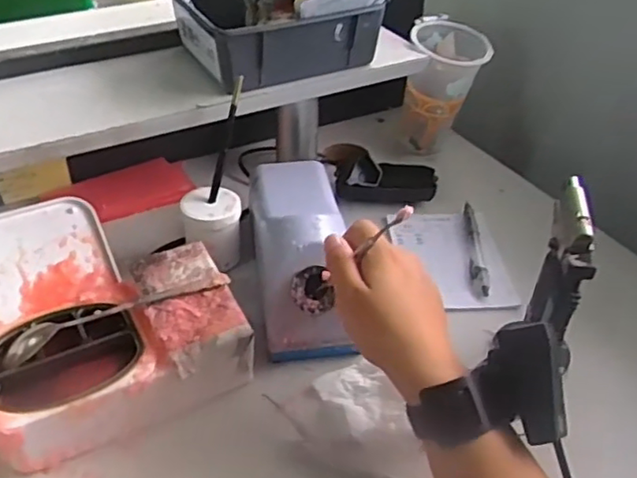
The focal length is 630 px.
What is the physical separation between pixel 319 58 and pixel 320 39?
20 mm

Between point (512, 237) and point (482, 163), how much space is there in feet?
0.34

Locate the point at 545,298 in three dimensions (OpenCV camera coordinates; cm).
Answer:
(16.2, 4.3, 45.2)

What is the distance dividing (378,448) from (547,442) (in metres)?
0.12

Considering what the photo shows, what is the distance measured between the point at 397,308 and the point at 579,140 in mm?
489

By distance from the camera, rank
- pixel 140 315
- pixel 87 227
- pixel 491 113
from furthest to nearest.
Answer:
1. pixel 491 113
2. pixel 87 227
3. pixel 140 315

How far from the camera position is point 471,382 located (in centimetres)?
37.4

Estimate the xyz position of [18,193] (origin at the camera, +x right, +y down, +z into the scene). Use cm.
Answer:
(-32.7, -4.9, 67.8)

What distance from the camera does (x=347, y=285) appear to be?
1.316 ft

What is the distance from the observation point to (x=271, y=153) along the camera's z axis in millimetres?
743

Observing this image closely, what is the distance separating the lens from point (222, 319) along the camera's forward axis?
1.539ft

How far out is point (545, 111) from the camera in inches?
32.28

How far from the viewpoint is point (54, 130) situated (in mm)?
536

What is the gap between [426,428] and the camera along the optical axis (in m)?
0.39

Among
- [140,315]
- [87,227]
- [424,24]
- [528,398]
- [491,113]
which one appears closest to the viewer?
[528,398]

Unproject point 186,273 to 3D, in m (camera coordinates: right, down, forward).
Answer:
(-0.106, 0.028, 0.500)

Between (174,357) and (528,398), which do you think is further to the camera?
(174,357)

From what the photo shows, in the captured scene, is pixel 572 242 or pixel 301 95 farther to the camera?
pixel 301 95

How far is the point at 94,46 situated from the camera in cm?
63.3

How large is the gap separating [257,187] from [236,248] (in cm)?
6.2

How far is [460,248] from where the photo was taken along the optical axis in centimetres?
62.3

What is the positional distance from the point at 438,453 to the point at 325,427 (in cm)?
10.4

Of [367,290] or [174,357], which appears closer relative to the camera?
[367,290]
